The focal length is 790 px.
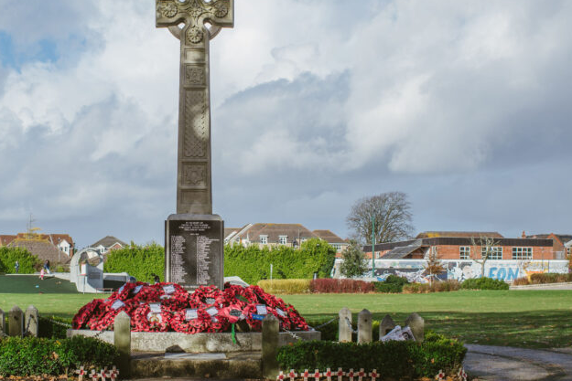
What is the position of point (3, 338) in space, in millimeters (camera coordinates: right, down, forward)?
(-4016, 2113, 10957)

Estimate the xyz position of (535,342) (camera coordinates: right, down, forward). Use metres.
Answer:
(5.21, 3.18, 17.36)

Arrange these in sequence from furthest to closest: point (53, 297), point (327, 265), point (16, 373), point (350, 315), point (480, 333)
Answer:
point (327, 265), point (53, 297), point (480, 333), point (350, 315), point (16, 373)

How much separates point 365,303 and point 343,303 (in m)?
1.03

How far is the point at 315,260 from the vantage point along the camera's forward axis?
6359 centimetres

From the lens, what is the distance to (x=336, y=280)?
5423 cm

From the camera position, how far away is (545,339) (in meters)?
18.0

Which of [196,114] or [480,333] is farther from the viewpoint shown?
[480,333]

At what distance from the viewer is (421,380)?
11134 millimetres

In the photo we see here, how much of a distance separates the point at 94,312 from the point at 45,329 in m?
0.89

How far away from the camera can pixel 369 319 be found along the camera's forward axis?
11.7 m

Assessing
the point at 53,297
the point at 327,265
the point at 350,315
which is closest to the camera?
the point at 350,315

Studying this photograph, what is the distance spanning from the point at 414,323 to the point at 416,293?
1611 inches

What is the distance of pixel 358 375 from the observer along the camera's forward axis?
1085cm

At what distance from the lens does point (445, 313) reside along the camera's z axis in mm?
28121

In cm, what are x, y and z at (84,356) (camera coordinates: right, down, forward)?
(-271, 225, 1051)

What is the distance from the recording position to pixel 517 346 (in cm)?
1648

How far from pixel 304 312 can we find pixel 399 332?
53.8 ft

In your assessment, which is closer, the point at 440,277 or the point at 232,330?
the point at 232,330

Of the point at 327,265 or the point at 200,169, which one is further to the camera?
the point at 327,265

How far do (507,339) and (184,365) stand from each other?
9254 millimetres

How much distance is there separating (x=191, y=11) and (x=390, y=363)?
349 inches

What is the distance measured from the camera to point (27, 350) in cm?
1059
